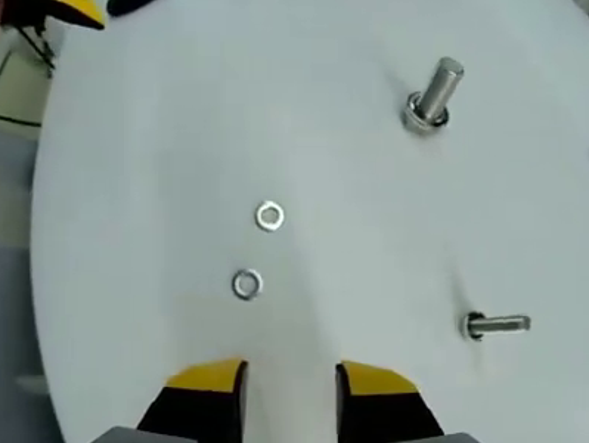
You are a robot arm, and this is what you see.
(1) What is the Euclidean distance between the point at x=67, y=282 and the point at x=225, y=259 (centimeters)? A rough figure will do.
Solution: I'd say 12 cm.
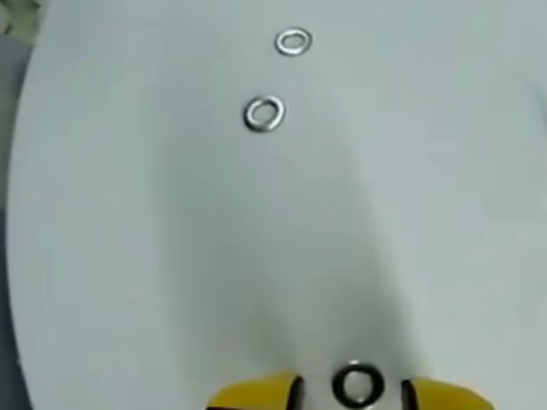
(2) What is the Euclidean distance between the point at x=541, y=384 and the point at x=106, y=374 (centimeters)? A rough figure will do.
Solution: I'd say 19 cm.
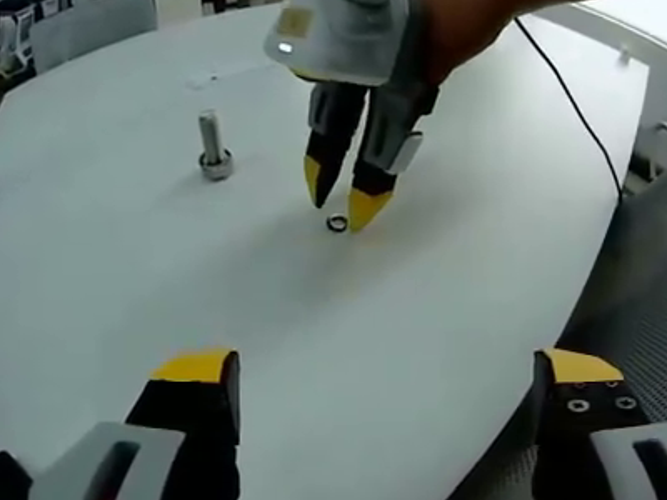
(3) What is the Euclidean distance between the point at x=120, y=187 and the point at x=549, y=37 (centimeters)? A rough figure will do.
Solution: I'd say 148 cm.
